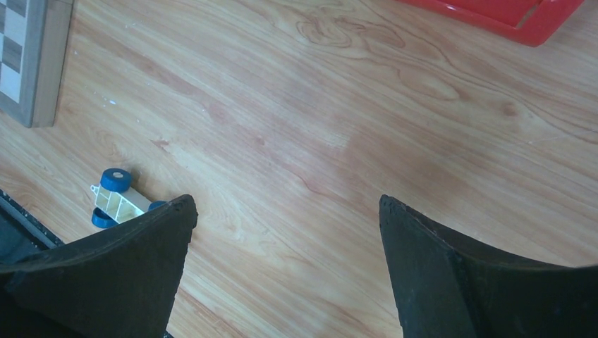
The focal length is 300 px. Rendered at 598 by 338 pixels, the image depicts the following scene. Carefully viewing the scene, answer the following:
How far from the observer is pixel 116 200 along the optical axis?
1.007 feet

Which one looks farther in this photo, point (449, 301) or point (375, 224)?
point (375, 224)

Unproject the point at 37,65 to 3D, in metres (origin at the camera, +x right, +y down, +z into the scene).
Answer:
(-0.269, -0.107, 0.313)

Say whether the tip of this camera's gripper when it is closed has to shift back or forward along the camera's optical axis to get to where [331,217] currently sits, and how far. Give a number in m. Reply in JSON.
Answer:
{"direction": "forward", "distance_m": 0.103}

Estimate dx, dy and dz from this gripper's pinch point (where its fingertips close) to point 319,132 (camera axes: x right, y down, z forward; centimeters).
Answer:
(2.4, -4.6, 9.4)

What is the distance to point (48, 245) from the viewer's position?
1.366 feet

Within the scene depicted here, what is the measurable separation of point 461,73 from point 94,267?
0.731ft

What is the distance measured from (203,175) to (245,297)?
128mm

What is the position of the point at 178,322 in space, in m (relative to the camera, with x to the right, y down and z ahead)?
(-0.134, 0.177, 0.342)

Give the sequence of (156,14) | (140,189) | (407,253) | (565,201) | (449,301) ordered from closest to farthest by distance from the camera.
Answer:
(449,301), (407,253), (565,201), (156,14), (140,189)

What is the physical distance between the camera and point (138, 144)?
12.36 inches

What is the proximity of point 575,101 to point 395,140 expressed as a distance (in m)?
0.11

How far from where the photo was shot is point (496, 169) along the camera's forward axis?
0.669 feet

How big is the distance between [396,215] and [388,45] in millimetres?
143

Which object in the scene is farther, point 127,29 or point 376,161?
point 127,29

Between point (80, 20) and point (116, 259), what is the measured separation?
338 millimetres

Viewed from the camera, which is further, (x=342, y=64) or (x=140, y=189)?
(x=140, y=189)

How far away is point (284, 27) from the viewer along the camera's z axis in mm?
238

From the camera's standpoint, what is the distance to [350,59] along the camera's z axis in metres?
0.22

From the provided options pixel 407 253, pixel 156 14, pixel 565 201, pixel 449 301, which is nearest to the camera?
pixel 449 301

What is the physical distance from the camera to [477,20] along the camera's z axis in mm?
168

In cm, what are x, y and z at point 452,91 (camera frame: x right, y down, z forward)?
(10.7, -5.2, 20.5)

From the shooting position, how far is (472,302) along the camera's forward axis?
0.224 ft

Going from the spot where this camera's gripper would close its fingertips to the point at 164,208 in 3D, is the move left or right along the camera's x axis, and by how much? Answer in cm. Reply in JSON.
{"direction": "left", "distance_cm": 4.7}

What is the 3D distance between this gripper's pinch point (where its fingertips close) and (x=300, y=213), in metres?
0.12

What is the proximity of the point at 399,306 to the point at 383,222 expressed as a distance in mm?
36

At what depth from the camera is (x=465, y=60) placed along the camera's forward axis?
0.20 metres
